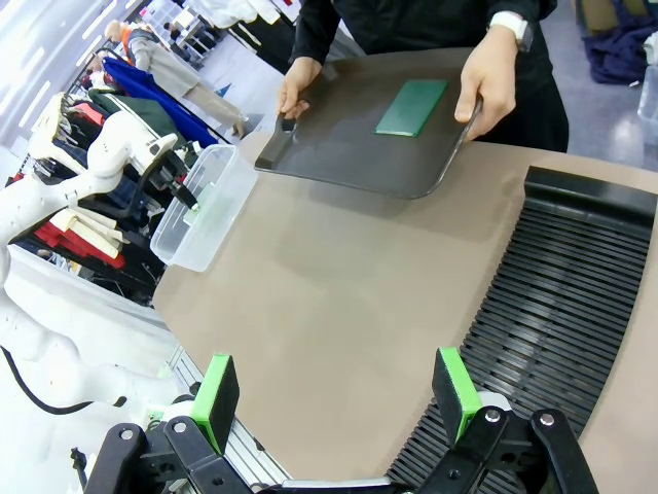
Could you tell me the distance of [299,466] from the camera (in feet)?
1.62

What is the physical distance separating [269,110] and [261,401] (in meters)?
2.89

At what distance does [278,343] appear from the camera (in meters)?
0.63

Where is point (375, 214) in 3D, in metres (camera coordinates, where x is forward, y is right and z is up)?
(0.623, 0.078, 0.067)

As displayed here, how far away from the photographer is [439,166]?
41.9cm

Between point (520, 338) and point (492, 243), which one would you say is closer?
point (520, 338)

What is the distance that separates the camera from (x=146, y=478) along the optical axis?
83 mm

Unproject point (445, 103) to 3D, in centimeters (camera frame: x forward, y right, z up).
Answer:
(46.2, 15.8, 20.5)

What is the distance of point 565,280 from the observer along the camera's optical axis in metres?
0.37

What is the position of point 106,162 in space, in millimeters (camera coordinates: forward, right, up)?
(739, -518, 214)

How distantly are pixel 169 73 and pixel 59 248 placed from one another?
1334 millimetres

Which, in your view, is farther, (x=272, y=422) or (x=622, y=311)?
(x=272, y=422)

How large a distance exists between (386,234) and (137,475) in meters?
0.54

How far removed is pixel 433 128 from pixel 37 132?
1.89 meters

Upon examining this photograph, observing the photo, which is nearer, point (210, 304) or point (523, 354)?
point (523, 354)

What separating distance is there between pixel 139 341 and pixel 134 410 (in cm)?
126.1

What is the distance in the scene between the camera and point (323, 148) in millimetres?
605

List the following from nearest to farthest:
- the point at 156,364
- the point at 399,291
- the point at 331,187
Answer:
the point at 399,291 < the point at 331,187 < the point at 156,364

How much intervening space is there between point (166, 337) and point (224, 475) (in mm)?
2285

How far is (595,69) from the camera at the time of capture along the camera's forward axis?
1.34 metres

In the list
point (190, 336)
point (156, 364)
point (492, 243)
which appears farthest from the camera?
point (156, 364)

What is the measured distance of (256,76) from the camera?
3.65 metres

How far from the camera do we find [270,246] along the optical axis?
2.508ft
